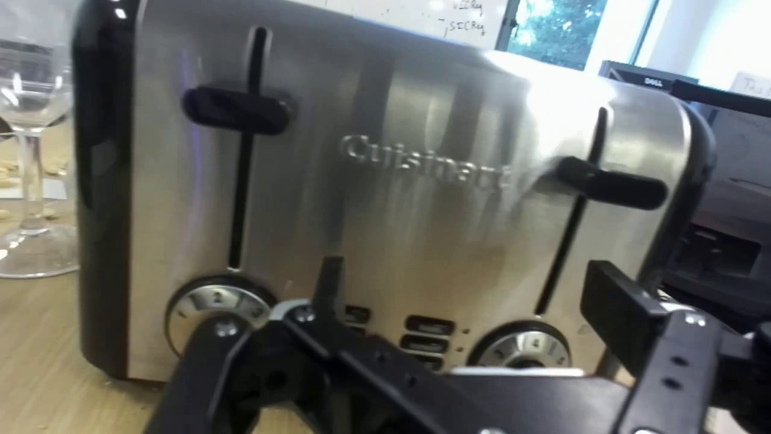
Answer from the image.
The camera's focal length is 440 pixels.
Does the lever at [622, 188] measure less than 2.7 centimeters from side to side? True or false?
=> True.
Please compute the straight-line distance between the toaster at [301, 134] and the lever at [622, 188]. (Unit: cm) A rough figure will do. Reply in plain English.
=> Close to 12 centimeters.
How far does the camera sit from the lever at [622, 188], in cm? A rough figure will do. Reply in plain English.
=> Looks like 16 centimeters.
